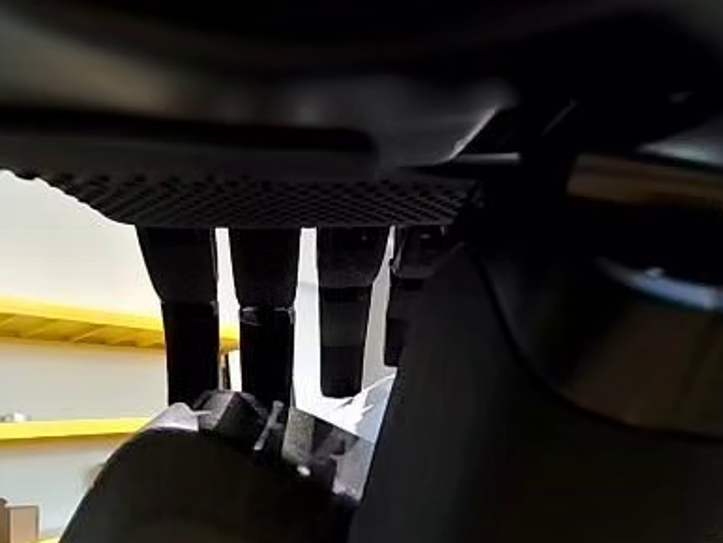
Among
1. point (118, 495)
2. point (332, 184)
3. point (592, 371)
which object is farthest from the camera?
point (118, 495)

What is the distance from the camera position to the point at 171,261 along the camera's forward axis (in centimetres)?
13.1

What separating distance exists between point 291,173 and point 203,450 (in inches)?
2.33

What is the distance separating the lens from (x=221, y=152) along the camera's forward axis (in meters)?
0.07

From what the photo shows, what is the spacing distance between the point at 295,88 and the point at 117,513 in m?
0.09

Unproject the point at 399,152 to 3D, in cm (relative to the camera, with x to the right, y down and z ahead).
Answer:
(0.4, -1.3, 6.8)

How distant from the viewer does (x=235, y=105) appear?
62 mm

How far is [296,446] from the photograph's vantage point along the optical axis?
0.368 feet

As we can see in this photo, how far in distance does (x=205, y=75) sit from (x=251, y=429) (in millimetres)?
70

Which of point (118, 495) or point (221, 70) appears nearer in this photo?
point (221, 70)

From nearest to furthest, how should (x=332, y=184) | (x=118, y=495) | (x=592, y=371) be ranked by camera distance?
(x=592, y=371)
(x=332, y=184)
(x=118, y=495)

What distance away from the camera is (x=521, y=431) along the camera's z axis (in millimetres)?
60

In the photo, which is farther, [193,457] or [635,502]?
[193,457]

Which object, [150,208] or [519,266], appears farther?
[150,208]

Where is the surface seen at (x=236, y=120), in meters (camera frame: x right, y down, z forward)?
(-0.014, -0.016, 0.064)

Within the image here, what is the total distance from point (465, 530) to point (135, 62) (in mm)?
61

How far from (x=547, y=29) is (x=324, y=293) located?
10.9 cm

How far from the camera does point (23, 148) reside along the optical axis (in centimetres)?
6.8

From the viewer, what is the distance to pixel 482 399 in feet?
0.20

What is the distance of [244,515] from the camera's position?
9.8 centimetres

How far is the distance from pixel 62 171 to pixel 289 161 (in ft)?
0.10

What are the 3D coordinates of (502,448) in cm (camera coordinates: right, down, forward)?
(1.5, 1.9, 6.1)

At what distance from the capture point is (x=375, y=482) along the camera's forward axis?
0.08 metres
